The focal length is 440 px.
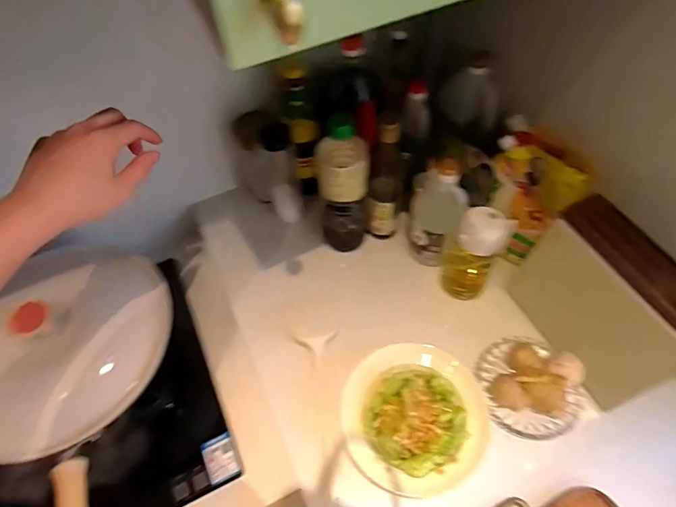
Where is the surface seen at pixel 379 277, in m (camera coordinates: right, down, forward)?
(0.080, 0.046, 0.835)

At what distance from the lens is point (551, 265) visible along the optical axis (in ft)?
2.066

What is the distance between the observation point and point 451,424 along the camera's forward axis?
580 mm

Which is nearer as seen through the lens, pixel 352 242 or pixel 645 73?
pixel 645 73

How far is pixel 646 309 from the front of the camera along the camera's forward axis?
52.6 centimetres

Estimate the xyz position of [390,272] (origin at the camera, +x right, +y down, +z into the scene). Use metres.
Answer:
(0.101, 0.037, 0.837)

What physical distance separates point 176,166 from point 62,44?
1.053 feet

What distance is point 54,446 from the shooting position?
564 millimetres

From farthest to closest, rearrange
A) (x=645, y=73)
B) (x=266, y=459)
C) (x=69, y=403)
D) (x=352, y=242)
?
(x=352, y=242), (x=266, y=459), (x=69, y=403), (x=645, y=73)

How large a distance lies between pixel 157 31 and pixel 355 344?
67.0 centimetres

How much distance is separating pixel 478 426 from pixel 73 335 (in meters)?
0.573

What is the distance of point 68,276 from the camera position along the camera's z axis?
0.666 meters

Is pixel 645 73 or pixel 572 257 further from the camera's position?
pixel 572 257

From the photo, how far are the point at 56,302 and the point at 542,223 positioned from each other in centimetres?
74.3

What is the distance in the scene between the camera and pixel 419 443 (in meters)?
0.574

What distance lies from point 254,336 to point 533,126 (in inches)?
22.59

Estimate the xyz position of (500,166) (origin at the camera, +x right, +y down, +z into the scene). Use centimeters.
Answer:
(25.7, -13.7, 68.8)

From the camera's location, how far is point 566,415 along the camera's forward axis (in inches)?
23.91

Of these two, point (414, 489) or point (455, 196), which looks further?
point (455, 196)

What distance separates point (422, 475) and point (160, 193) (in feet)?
2.438

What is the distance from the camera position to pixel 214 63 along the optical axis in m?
0.872

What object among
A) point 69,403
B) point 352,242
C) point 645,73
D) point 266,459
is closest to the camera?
point 645,73

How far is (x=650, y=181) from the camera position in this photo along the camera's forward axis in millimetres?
538
